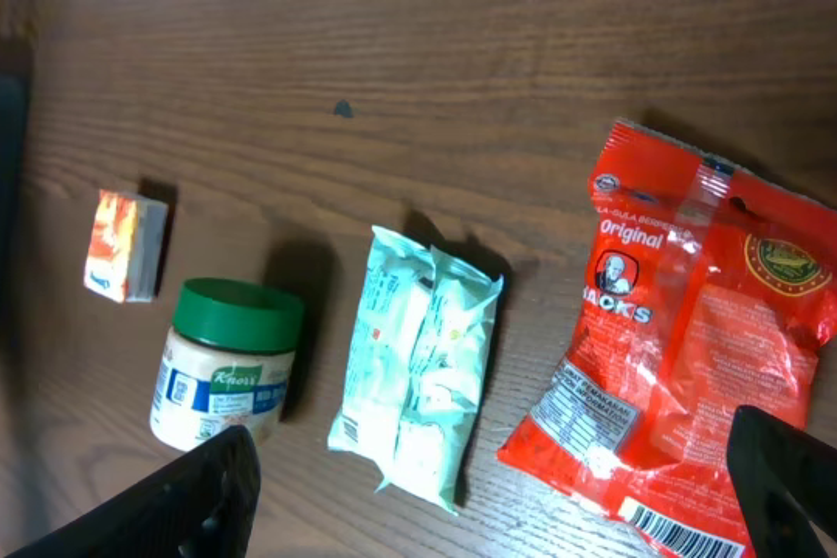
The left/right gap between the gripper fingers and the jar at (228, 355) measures 12.9 cm left.
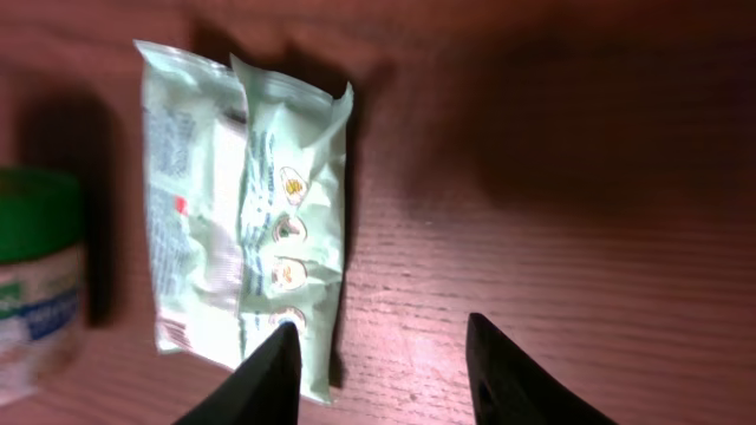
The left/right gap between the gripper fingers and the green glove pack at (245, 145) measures 4.1 cm left.
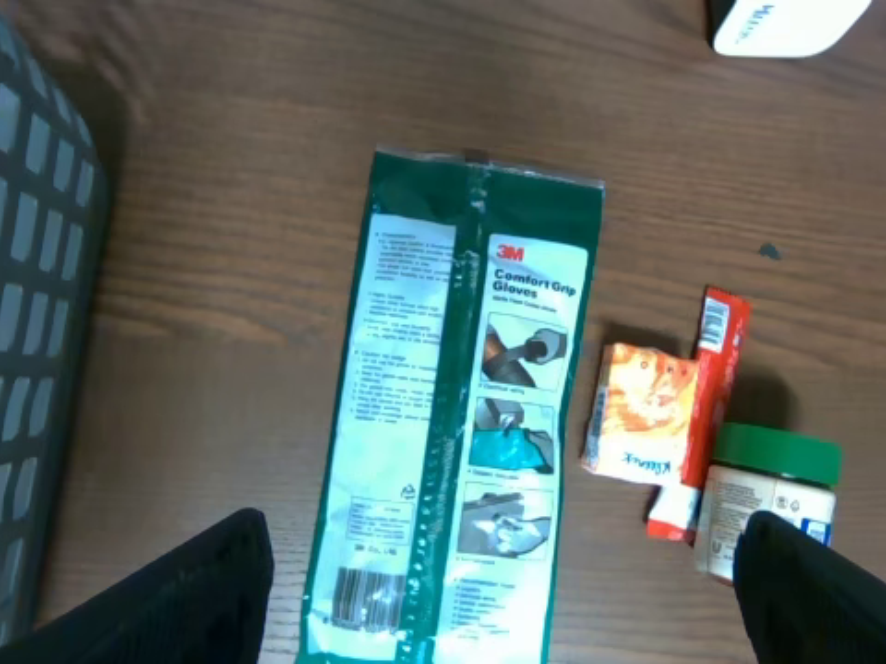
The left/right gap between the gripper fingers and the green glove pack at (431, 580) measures 3.6 cm left.
